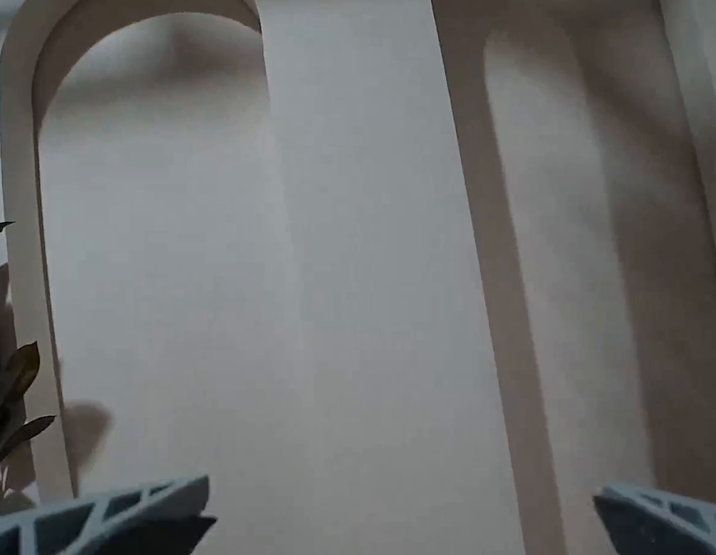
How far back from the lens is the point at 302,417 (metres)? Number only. 1.74
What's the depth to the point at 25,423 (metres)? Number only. 1.59
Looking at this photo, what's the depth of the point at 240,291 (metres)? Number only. 1.80
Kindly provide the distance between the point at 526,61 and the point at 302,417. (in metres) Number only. 1.32
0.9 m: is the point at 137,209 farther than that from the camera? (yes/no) yes
